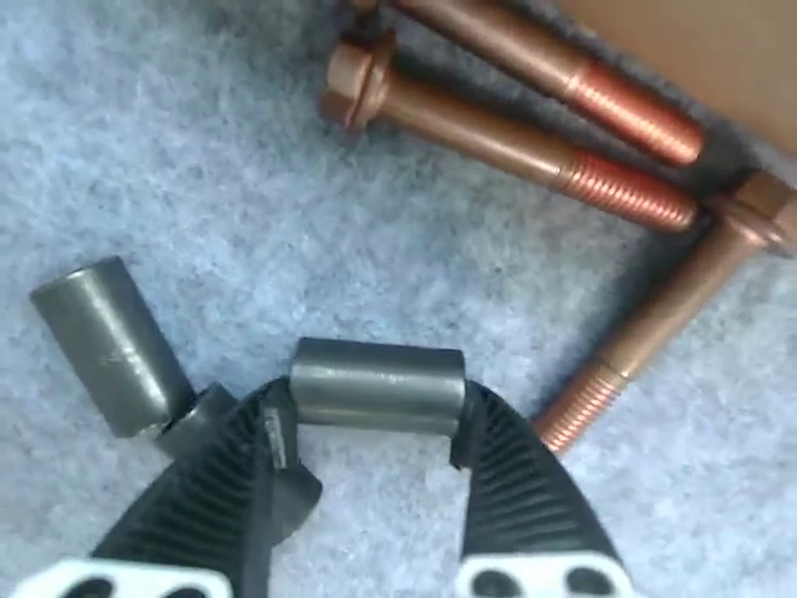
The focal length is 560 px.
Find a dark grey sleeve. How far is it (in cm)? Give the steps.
Position in the image: (377, 383)
Edge pixels: (289, 378), (466, 395)
Apparent size = √((466 - 289)² + (395 - 378)²) = 178 px
Actual size ≈ 3.3 cm
Distance from the camera = focal length · actual size / apparent size = 560 · 3.3 / 178 = 10.4 cm
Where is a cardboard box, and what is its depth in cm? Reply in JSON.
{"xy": [735, 51], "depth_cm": 7.1}
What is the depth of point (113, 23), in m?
0.101
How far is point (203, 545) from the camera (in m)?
0.080
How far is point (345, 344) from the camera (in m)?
0.112
